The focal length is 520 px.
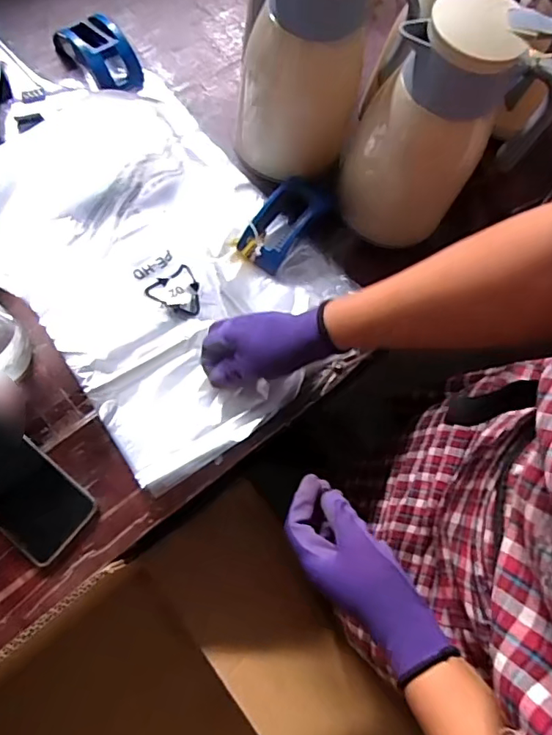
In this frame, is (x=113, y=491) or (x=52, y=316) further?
(x=52, y=316)

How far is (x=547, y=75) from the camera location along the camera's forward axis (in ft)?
1.594

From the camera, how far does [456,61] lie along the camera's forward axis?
0.460 m

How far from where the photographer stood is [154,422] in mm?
548

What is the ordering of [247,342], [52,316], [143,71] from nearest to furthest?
[247,342] < [52,316] < [143,71]

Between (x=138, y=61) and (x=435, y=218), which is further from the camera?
(x=138, y=61)

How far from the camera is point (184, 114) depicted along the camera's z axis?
69.0 centimetres

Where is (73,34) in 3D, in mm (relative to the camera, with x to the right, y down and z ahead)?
(-275, -453, 681)

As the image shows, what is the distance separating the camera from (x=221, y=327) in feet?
1.730

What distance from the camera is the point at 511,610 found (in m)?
0.334

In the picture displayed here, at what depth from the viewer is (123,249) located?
60.7cm

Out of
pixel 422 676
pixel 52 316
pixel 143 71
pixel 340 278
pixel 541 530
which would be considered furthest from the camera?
pixel 143 71

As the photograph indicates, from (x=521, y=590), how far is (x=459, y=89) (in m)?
0.458

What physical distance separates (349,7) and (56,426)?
1.725ft

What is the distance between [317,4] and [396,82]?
0.363ft

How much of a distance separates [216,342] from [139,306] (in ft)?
0.409

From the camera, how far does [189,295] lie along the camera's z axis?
23.41 inches

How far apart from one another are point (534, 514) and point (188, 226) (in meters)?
0.474

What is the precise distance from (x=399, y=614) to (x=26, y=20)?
0.917 meters

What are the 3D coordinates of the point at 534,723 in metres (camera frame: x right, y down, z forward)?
(0.127, 0.176, 0.275)

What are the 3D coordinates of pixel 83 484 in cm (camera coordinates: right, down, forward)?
(-19.5, 11.8, 51.8)

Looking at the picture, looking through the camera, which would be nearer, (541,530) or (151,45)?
(541,530)

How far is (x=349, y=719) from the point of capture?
647mm
